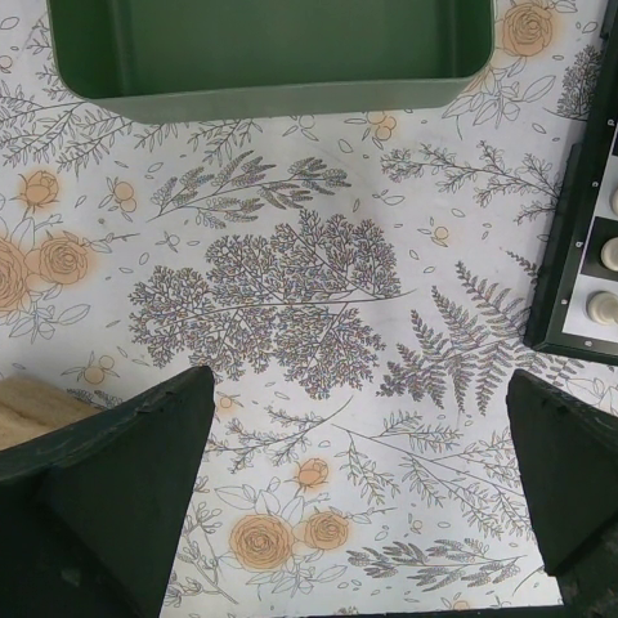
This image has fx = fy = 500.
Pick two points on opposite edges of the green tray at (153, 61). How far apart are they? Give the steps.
True size ~ 18.6 cm
Edges: (57, 61), (487, 61)
Apparent size = 487 - 57 = 430 px
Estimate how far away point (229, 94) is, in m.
0.215
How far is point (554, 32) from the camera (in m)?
0.264
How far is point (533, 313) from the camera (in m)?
0.284
